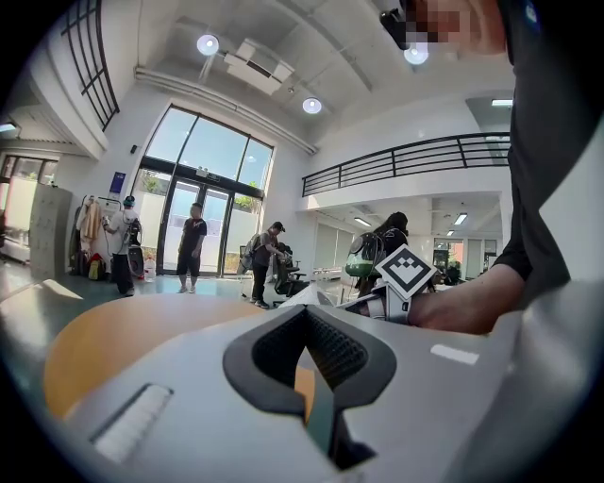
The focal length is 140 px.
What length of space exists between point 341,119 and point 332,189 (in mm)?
2703

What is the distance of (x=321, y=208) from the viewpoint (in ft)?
13.406

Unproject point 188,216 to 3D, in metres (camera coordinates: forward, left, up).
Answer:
(2.987, 2.907, 0.535)

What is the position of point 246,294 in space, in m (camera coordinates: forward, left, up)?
(2.788, 1.210, -1.223)

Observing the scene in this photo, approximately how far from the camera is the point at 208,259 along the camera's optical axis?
3.353 m

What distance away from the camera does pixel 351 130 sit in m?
3.630

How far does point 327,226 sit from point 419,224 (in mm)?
3435

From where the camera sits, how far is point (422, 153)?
2277mm

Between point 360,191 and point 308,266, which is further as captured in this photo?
point 308,266

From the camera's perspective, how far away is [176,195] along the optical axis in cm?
273.1

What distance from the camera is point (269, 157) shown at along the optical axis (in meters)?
4.409

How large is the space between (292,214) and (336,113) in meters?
4.046

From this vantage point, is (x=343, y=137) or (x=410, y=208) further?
(x=343, y=137)

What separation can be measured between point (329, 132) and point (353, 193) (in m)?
2.752

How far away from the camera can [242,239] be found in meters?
3.971

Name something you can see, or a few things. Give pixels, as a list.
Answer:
- glass doors (215, 226)

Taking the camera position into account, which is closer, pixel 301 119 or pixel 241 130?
pixel 241 130

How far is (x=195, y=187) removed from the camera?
304.1 cm
